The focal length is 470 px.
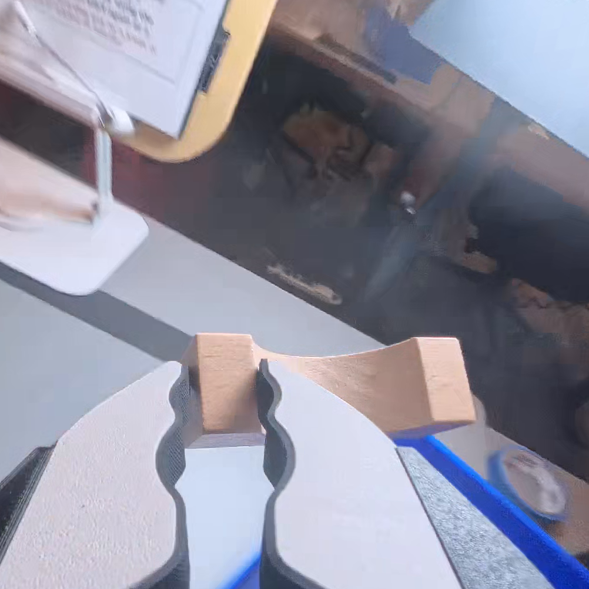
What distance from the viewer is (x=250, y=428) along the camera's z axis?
126mm

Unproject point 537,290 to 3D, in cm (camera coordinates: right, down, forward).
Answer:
(97.7, 2.6, 218.0)

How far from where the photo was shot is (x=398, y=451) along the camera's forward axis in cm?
9.3

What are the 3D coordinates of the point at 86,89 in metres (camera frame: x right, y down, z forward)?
(-0.152, -0.140, 0.359)

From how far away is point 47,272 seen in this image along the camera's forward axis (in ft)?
1.408

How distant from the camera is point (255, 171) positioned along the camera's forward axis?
2433 mm

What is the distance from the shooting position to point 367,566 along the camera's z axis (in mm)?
66

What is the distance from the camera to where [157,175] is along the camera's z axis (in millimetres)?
1891

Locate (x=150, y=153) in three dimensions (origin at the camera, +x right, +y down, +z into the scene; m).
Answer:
(-0.114, -0.102, 0.383)

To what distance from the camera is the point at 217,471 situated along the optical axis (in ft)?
1.163

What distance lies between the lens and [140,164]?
5.857 ft

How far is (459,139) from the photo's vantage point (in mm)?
1510
